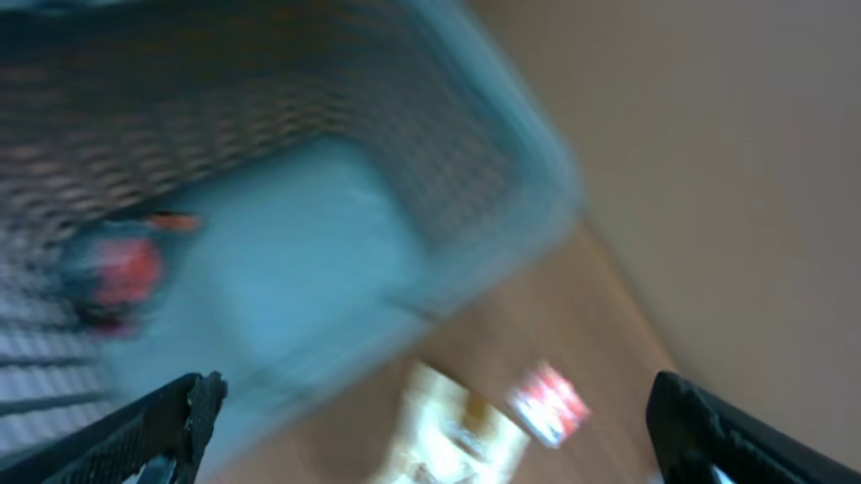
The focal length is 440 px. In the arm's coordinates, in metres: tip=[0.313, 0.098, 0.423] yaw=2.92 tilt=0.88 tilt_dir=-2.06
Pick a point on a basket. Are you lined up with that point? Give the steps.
Basket: pixel (171, 96)
Going straight down, the gripper lands at: (306, 410)
Error right in the picture ≈ -0.159 m
Error up in the picture ≈ 0.264 m
Picture right, in the arm's axes = (cos(yaw), sin(yaw)) = (cos(2.92), sin(2.92)) = (-0.976, 0.220)
Picture up, in the arm's axes = (-sin(yaw), cos(yaw)) = (-0.220, -0.976)
Move = error right × picture right + error up × picture up = -0.159 × (-0.976, 0.220) + 0.264 × (-0.220, -0.976) = (0.097, -0.293) m
New position = tip + move = (0.313, 0.098) + (0.097, -0.293) = (0.410, -0.195) m
Length of the move = √(0.097² + (-0.293)²) = 0.309 m
Lined up (within 0.02 m)? 0.309 ≥ 0.02, so no
